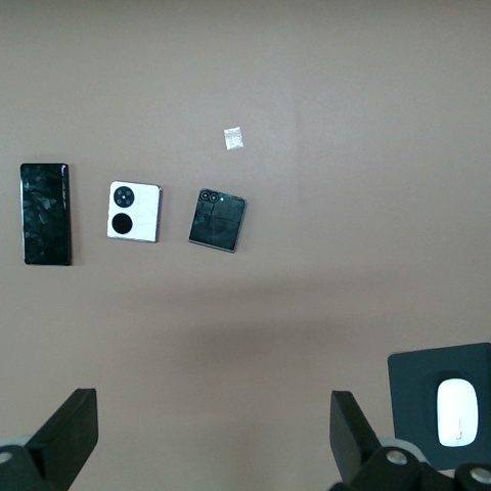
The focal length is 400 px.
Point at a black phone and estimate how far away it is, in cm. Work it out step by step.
Location: (45, 181)
Opposite edges: (44, 164), (48, 264)
Apparent size = sqrt((48 - 44)^2 + (264 - 164)^2) = 100 px
Physical size ≈ 15.4 cm
Distance from the camera = focal length * physical size / apparent size = 400 * 15.4 / 100 = 61.6 cm
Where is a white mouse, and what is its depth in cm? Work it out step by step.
Location: (456, 394)
Opposite edges: (437, 412), (477, 412)
Apparent size = 477 - 437 = 40 px
Physical size ≈ 6.0 cm
Distance from the camera = focal length * physical size / apparent size = 400 * 6.0 / 40 = 60.0 cm
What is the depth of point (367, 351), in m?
0.618
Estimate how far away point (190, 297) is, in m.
0.621
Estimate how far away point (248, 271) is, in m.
0.612
